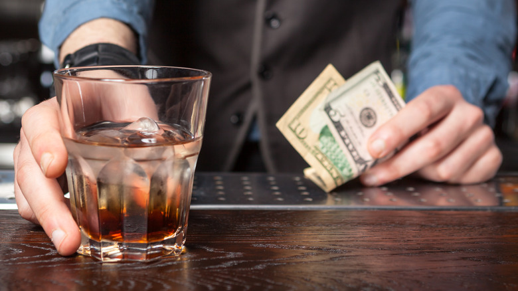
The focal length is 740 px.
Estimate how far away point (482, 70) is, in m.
0.74
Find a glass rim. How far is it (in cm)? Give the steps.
Position in the image: (120, 80)
Edge pixels: (52, 73), (210, 74)
Size in pixels = sqrt((210 - 52)**2 + (74 - 73)**2) = 158 px
Real size ~ 8.8 cm
Distance from the camera = focal length * real size / size in pixels = 740 * 8.8 / 158 = 41.2 cm
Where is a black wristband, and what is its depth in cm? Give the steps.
Position in the image: (100, 56)
Edge pixels: (64, 58), (136, 56)
Size in pixels = sqrt((136 - 64)**2 + (58 - 56)**2) = 72 px
Real size ~ 5.5 cm
Distance from the camera = focal length * real size / size in pixels = 740 * 5.5 / 72 = 56.5 cm
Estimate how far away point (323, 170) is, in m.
0.58
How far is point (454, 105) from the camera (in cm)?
61.8
